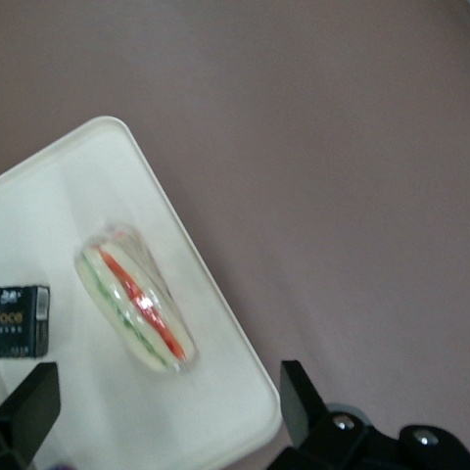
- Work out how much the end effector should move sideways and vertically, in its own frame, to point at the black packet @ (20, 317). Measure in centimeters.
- left 17.0 cm, down 5.8 cm
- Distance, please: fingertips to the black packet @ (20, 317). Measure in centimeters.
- 28.2 cm
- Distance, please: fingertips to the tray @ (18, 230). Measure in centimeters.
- 34.7 cm
